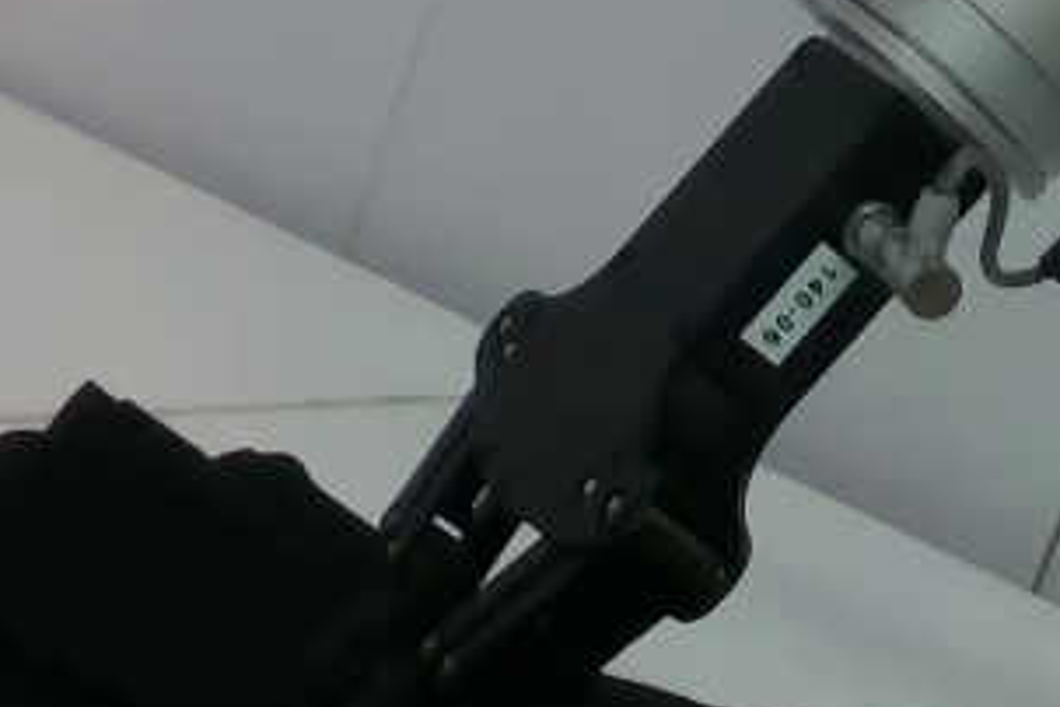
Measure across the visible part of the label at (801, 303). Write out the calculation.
Actual size ≈ 2.5 cm
Opposite edges: (761, 350), (841, 258)
Size in pixels = √((841 − 761)² + (350 − 258)²) = 122 px
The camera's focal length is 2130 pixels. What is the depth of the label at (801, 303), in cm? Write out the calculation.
Depth = focal length × actual size ÷ size in pixels = 2130 × 2.5 ÷ 122 = 43.6 cm
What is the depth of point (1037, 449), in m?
0.894
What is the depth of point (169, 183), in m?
1.037
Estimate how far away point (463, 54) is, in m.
1.006
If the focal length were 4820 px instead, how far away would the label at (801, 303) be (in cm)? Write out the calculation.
Depth = focal length × actual size ÷ size in pixels = 4820 × 2.5 ÷ 122 = 98.8 cm
